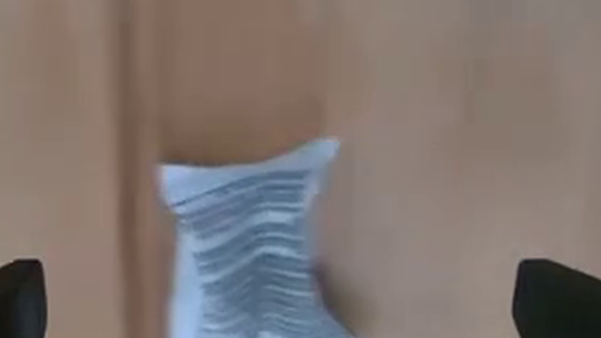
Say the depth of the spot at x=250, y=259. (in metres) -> 0.135 metres, roughly.
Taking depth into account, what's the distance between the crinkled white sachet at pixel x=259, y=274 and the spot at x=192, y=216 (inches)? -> Looks like 0.7 inches.
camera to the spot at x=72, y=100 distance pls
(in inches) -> I'd say 5.0 inches.
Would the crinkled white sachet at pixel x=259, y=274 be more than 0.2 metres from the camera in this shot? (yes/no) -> No
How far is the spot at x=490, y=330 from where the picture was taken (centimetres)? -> Somewhere near 15.2 centimetres.
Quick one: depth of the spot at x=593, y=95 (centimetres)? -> 13.7 centimetres.
